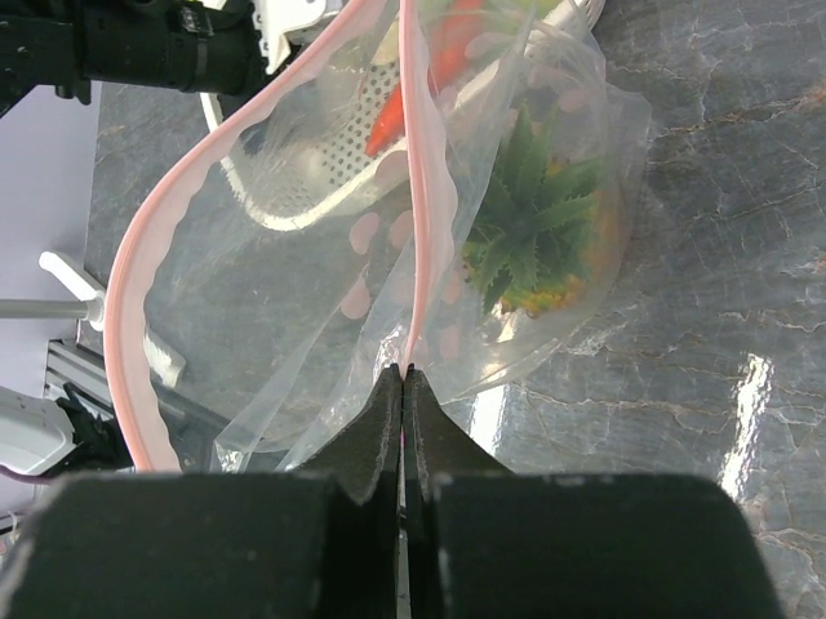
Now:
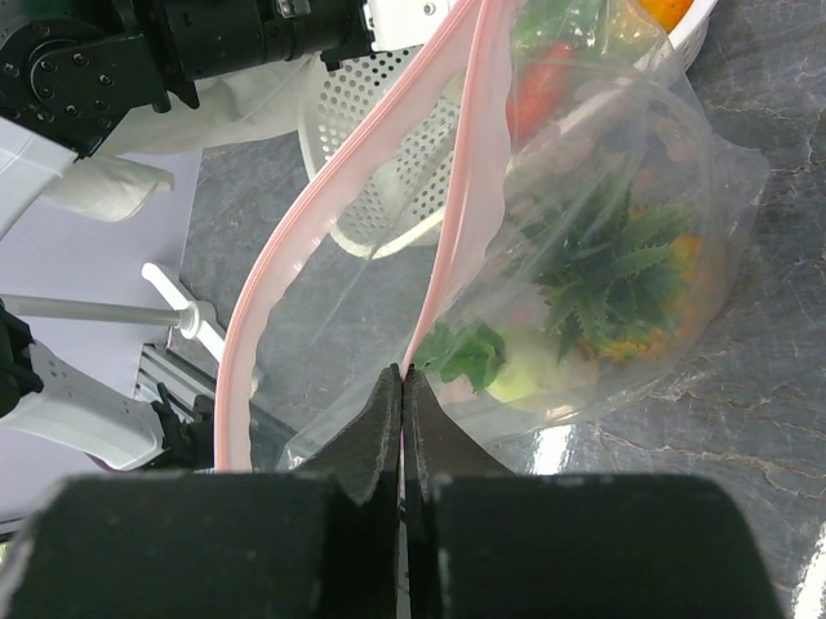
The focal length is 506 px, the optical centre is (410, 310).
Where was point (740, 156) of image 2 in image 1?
[642, 116]
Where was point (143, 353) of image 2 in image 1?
[50, 351]
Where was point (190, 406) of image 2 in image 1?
[108, 402]
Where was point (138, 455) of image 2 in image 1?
[47, 455]
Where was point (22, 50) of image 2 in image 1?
moved
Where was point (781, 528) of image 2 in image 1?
[689, 464]
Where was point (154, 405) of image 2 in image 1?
[59, 402]
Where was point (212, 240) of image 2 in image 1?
[117, 223]
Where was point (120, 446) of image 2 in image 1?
[23, 447]
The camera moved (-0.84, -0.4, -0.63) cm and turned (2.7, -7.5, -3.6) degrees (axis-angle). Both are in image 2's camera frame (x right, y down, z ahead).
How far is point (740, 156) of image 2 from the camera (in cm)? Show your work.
Same point in image 1: (642, 116)
Lens distortion: small
Corrected for the turn = (642, 116) rotated by (-2.7, 7.5, 3.6) degrees = (735, 148)
Disparity in y = 148 - 156 = -8 px, too small to triangulate
Estimated depth: about 34.1 cm
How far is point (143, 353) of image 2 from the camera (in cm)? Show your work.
Same point in image 1: (50, 351)
Lens distortion: small
Corrected for the turn = (50, 351) rotated by (-2.7, 7.5, 3.6) degrees = (138, 352)
Disparity in x = 138 - 143 = -5 px, too small to triangulate
Estimated depth: about 88.1 cm
